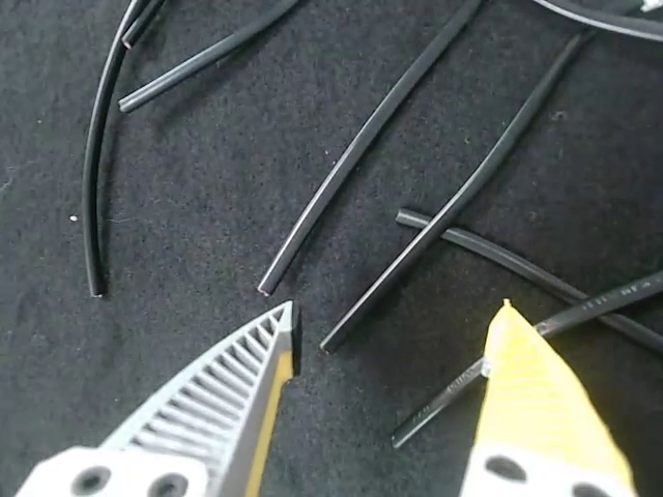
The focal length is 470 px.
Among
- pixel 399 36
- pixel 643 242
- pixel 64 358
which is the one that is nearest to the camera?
pixel 643 242

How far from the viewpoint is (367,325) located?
138 mm

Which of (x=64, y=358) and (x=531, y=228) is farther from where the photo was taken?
(x=64, y=358)

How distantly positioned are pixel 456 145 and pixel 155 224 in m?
0.100

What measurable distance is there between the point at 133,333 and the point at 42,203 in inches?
2.41

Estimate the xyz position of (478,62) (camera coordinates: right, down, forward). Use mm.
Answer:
(45, -52, 136)

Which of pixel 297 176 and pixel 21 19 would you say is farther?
pixel 21 19

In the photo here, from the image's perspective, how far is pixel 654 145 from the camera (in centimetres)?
12.2

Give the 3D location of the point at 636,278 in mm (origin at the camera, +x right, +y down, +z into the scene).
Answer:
(81, 9, 121)

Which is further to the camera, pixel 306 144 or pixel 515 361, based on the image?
pixel 306 144

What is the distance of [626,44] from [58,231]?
0.189 m

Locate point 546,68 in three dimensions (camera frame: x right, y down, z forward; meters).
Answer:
(0.062, -0.048, 0.131)

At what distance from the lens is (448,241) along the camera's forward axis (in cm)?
13.4

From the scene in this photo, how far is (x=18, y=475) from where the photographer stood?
16.8cm

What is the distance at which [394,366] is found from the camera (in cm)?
13.5

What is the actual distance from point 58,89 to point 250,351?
0.135 metres

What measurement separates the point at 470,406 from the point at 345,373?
36mm

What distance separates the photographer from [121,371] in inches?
6.28

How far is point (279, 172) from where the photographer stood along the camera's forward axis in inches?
5.88

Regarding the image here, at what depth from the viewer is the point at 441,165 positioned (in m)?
0.136

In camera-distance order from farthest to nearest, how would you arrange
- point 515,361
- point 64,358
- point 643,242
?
point 64,358, point 643,242, point 515,361

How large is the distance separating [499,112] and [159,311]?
0.122 m

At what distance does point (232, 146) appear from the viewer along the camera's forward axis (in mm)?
155
